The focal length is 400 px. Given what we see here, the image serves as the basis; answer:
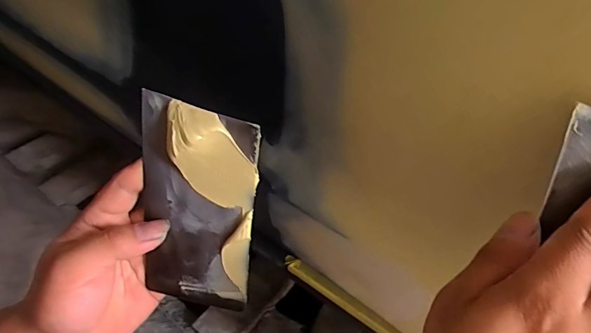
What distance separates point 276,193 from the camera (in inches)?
16.34

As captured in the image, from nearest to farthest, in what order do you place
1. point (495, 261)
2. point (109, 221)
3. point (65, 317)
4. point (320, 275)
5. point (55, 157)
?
point (495, 261) → point (65, 317) → point (109, 221) → point (320, 275) → point (55, 157)

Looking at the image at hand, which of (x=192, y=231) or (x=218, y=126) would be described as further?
(x=192, y=231)

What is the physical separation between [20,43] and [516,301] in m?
0.726

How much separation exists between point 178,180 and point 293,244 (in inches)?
10.09

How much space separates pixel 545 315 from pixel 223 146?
173mm

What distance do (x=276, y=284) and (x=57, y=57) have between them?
64.2 centimetres

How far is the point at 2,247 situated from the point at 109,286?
1.001 meters

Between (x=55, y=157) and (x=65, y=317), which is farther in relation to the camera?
(x=55, y=157)

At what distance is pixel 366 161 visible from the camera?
519 millimetres

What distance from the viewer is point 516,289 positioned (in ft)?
0.559

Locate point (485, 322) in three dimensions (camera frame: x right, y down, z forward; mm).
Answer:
(80, 66, 170)

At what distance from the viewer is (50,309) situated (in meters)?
0.225

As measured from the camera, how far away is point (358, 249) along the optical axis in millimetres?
445

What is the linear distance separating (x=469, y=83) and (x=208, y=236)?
351 mm

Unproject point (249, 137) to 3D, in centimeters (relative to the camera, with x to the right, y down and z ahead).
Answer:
(-2.7, -1.7, 23.2)

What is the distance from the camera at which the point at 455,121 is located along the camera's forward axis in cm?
47.9

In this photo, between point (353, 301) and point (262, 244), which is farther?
point (262, 244)

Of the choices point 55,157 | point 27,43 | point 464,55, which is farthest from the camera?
point 55,157

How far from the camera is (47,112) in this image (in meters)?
1.288

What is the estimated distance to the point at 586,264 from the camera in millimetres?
164

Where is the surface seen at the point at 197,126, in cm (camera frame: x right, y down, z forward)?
(-5.6, -2.3, 22.8)

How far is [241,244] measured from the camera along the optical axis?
0.818ft
